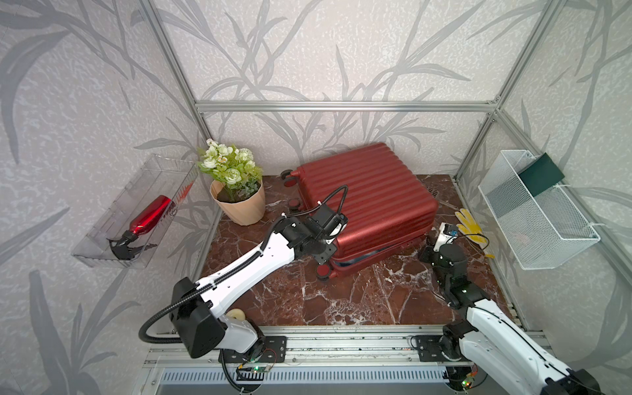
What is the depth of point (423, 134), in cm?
109.9
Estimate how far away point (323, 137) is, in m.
1.102
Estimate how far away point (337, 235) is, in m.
0.740
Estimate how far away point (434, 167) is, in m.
1.237
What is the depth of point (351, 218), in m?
0.789
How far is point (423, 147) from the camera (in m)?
1.154
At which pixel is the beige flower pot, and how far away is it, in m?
(243, 204), 0.912 m
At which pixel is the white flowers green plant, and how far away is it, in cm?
(241, 176), 87.0 cm
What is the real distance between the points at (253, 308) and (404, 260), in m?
0.579
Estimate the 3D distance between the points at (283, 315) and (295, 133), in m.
0.737
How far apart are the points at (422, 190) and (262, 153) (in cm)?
75.1
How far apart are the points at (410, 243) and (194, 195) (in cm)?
87.9
